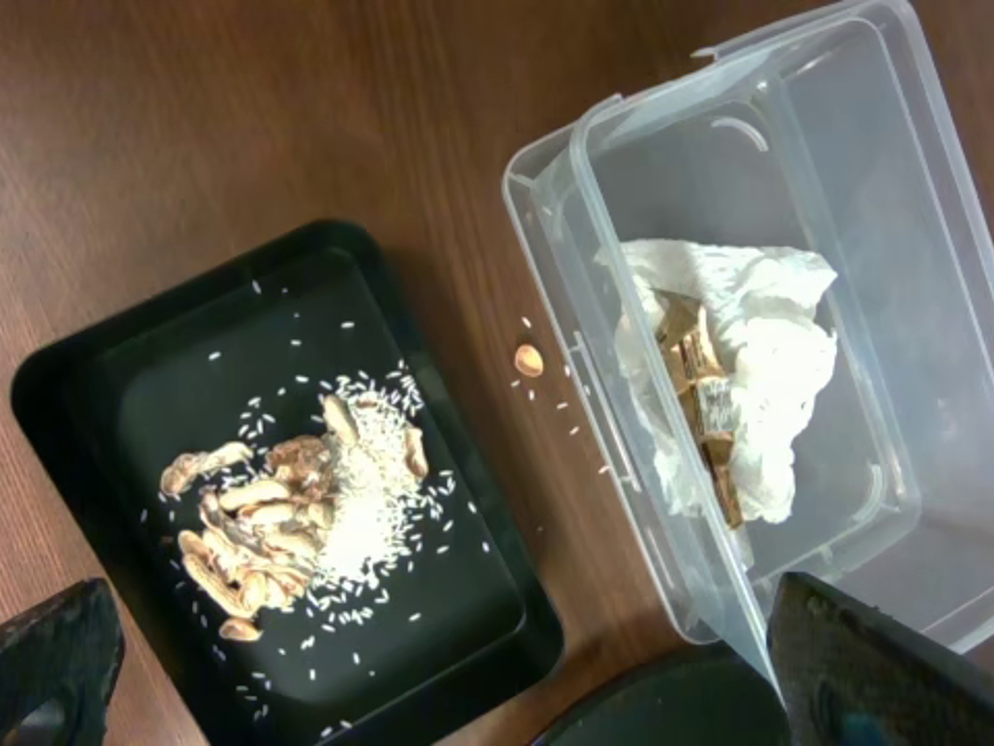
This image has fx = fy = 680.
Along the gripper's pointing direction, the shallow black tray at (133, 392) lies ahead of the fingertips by 243 millimetres.
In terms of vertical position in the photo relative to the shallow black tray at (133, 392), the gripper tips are further down.
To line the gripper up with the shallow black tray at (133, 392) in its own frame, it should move 168 millimetres left and 91 millimetres down.
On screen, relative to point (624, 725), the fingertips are higher.
